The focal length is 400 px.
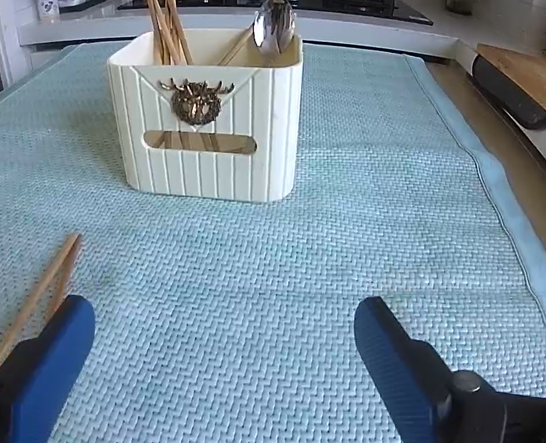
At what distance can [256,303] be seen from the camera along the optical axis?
0.886 ft

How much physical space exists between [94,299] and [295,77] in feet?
0.717

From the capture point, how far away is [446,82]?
25.51 inches

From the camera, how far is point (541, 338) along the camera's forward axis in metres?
0.243

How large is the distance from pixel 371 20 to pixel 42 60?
2.598 ft

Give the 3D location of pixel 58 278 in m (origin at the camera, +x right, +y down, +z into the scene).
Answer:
(-0.160, 0.046, 0.268)

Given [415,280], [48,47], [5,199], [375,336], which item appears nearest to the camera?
[375,336]

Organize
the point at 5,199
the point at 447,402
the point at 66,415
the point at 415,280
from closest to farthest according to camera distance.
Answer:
1. the point at 447,402
2. the point at 66,415
3. the point at 415,280
4. the point at 5,199

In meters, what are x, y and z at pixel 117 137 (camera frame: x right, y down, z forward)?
(-0.183, -0.099, 0.435)

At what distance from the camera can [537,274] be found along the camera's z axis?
0.968 feet

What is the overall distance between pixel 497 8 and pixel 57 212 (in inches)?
45.27

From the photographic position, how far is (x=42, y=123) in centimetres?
46.1

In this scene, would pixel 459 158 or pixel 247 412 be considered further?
pixel 459 158

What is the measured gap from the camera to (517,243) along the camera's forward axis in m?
0.325

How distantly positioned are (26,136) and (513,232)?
56.9 cm

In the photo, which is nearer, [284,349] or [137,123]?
[284,349]

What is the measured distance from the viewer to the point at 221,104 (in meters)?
0.292

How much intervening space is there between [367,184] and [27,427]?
1.195ft

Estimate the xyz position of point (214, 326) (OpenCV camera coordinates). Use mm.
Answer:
(-37, 69, 253)

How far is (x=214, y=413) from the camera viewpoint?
0.673 feet

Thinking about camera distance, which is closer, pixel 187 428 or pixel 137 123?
pixel 187 428

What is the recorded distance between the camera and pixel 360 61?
0.682 meters

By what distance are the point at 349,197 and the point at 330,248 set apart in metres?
0.073
